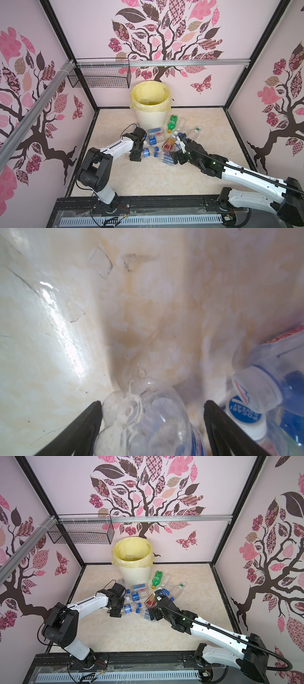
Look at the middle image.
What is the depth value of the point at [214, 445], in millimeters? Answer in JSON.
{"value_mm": 85}
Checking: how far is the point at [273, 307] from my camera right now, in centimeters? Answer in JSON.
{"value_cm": 11.1}
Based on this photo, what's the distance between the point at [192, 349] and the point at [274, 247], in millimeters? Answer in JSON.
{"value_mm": 90}
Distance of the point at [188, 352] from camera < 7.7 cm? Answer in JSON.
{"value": false}
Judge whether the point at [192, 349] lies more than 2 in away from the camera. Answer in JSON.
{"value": true}
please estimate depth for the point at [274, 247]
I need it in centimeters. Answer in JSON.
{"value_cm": 8.8}
